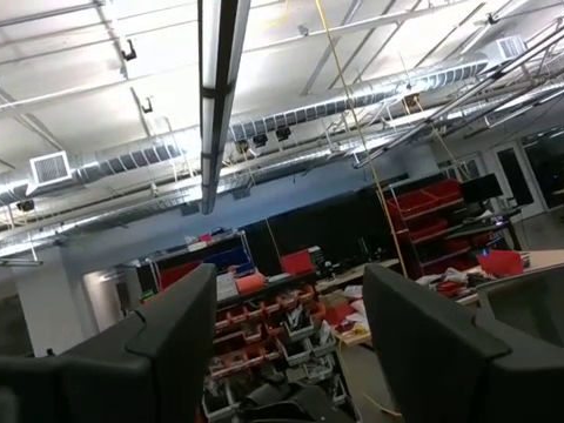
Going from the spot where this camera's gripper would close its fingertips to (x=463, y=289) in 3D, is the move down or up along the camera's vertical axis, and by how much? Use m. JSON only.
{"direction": "down", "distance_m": 0.474}

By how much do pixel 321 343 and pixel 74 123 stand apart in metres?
2.976

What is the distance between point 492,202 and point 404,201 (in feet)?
3.151

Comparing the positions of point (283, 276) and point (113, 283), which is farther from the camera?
point (113, 283)

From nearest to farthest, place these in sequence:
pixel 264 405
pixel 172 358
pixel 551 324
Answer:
pixel 172 358
pixel 264 405
pixel 551 324

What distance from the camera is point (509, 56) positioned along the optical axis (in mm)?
4745

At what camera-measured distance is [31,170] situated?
3.590 meters

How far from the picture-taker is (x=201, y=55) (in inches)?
68.51

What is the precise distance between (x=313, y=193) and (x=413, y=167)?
5.027 ft

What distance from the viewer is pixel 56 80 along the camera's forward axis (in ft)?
9.139

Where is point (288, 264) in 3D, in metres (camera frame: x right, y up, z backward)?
(0.034, -0.327, -2.331)

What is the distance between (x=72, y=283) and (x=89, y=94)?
305.3 centimetres

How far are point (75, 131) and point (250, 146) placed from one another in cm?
222.5

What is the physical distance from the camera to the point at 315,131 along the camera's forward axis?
17.319 ft

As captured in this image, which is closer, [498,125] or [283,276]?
[283,276]

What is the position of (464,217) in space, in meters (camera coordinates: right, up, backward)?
(2.260, -0.082, -4.905)

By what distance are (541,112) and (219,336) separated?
6.010m

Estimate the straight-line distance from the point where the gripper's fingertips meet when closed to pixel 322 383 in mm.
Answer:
2323

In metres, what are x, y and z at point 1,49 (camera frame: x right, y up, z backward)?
(-1.826, 1.054, -2.322)

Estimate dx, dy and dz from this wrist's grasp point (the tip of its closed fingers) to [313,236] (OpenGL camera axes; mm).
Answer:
(398, -317, -4982)

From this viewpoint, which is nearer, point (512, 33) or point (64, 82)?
point (64, 82)

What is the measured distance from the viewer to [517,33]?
479.5 cm

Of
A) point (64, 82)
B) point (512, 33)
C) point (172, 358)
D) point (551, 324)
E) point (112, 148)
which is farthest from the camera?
point (512, 33)

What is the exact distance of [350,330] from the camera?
7.753 ft

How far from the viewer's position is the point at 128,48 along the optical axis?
8.808 ft

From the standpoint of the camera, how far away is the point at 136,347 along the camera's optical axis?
0.059 m

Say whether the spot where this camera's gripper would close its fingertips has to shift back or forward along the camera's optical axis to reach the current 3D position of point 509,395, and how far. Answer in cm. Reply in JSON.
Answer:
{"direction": "back", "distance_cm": 5.5}
